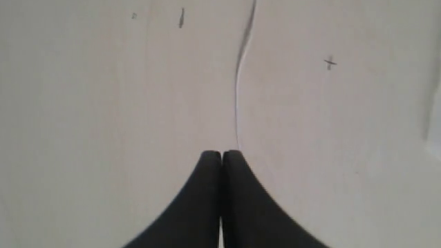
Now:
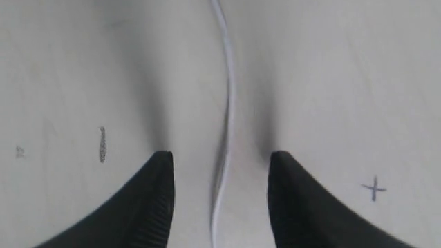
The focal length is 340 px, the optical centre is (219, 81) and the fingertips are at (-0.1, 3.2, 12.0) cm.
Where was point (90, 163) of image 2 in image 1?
[173, 28]
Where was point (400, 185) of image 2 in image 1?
[345, 62]
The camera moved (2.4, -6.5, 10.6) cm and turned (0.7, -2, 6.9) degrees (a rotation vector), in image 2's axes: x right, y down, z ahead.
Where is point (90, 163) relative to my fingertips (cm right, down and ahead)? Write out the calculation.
Match in image 1: (173, 28)
Lens distortion: small
Without the rotation = (173, 28) rotated by (-0.7, 2, -6.9) degrees = (179, 38)
Disparity in y = 38 - 163 = -125 px
Pixels from centre = 38 - 81 = -43 px
Depth = (focal length * move down - pixels from centre * move ahead) / disparity = (340 * (-6.5) - (-43) * 10.6) / (-125) = (-2210 - (-455.8)) / (-125) = -1754.2 / (-125) = 14.0 cm
Right of the camera = (x - centre x) * depth / focal length = (90 - 219) * 14.0 / 340 = -5.3 cm
Down from the camera = (y - centre y) * depth / focal length = (163 - 81) * 14.0 / 340 = 3.4 cm
Offset = (right, down, depth) - fingertips = (-5.3, 3.4, 14.0) - (-0.1, 3.2, 12.0) = (-5.2, 0.2, 2.0) cm
Between the fingers? no
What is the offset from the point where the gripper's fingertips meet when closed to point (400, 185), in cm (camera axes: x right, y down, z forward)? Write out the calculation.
Match in image 1: (345, 62)
Lens distortion: small
Without the rotation = (345, 62) rotated by (-0.7, 2, -6.9) degrees = (356, 50)
Disparity in y = 50 - 185 = -135 px
Pixels from centre = 50 - 81 = -31 px
Depth = (focal length * move down - pixels from centre * move ahead) / disparity = (340 * (-6.5) - (-31) * 10.6) / (-135) = (-2210 - (-328.6)) / (-135) = -1881.4 / (-135) = 13.9 cm
Right of the camera = (x - centre x) * depth / focal length = (400 - 219) * 13.9 / 340 = 7.4 cm
Down from the camera = (y - centre y) * depth / focal length = (185 - 81) * 13.9 / 340 = 4.3 cm
Offset = (right, down, depth) - fingertips = (7.4, 4.3, 13.9) - (-0.1, 3.2, 12.0) = (7.5, 1.1, 1.9) cm
Between the fingers? no
